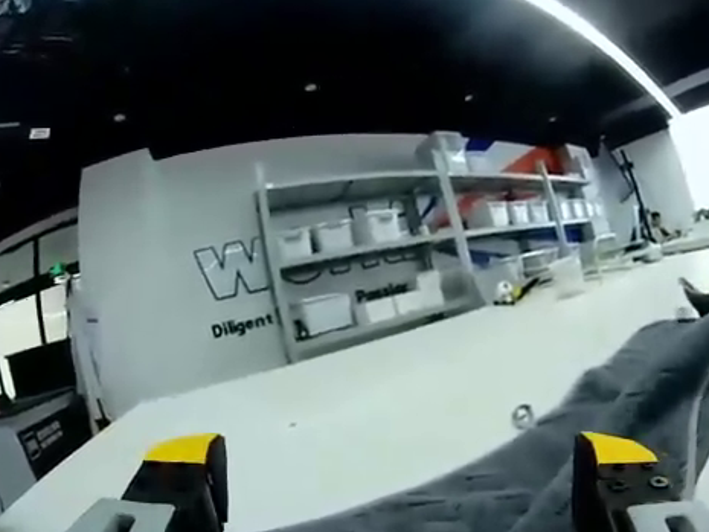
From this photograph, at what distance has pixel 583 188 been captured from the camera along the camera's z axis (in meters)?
3.950

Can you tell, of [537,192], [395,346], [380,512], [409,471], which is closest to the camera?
[380,512]

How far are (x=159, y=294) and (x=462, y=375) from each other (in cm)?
257.7

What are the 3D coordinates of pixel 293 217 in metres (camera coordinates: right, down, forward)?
(-0.543, -0.434, 2.812)

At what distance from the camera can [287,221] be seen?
9.171ft

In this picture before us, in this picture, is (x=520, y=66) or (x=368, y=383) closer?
(x=368, y=383)

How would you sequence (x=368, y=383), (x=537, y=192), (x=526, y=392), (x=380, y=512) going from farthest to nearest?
(x=537, y=192) → (x=368, y=383) → (x=526, y=392) → (x=380, y=512)

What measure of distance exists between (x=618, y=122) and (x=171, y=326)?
6537 mm

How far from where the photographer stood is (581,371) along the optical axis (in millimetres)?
310

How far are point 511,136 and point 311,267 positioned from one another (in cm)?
325.7

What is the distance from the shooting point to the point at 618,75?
2.477 metres

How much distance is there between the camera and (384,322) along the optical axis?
2.289 m

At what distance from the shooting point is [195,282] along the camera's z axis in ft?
8.065

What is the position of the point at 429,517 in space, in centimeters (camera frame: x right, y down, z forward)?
(4.3, 16.1, 15.7)

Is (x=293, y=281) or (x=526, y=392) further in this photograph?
(x=293, y=281)

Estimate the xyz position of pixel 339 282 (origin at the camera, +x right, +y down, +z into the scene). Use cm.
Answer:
(-13.5, 14.6, 285.2)

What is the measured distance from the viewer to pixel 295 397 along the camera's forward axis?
585 millimetres

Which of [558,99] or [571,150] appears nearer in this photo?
[558,99]

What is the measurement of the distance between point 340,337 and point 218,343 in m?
1.062

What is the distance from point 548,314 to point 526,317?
6.5 centimetres

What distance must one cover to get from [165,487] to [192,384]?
2.720m

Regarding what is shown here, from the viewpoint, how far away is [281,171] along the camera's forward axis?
286.8 cm

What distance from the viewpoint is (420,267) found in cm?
312.2
